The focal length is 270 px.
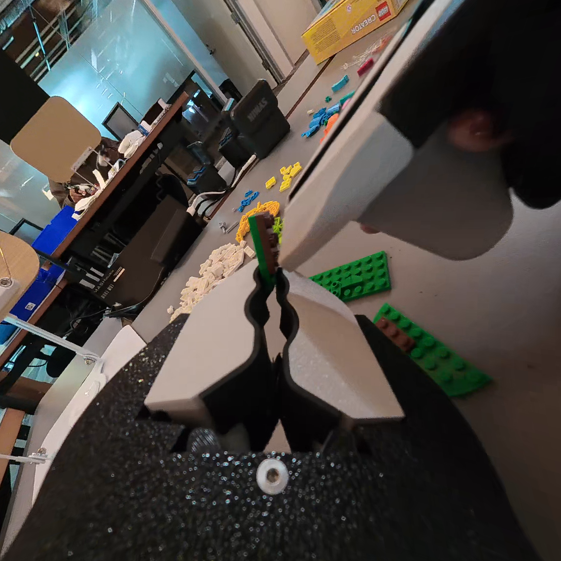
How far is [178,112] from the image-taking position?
5.335ft

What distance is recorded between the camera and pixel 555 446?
98 millimetres

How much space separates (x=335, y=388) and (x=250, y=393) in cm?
2.2

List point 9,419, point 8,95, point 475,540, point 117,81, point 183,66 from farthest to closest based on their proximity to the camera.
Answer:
point 183,66 → point 117,81 → point 8,95 → point 9,419 → point 475,540

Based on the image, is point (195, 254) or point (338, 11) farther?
point (338, 11)

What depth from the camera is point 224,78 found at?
4.566 metres

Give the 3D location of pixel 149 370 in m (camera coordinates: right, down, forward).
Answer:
(-0.036, 0.025, 0.071)

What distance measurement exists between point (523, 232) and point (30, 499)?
57.4 cm

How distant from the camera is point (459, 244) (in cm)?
8.8

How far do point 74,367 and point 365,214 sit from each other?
2.139 feet

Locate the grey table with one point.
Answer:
(504, 298)

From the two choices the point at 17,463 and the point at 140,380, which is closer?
the point at 140,380

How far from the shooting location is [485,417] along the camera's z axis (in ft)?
0.374

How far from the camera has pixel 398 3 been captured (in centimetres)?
44.4

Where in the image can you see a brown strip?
(395, 334)

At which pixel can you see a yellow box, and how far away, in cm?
[358, 13], 47.3 cm

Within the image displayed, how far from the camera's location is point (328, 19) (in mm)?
508

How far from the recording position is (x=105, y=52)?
3013mm

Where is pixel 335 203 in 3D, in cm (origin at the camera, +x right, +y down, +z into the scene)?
(1.6, -2.2, 8.0)

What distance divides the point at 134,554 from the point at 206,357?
0.042 m
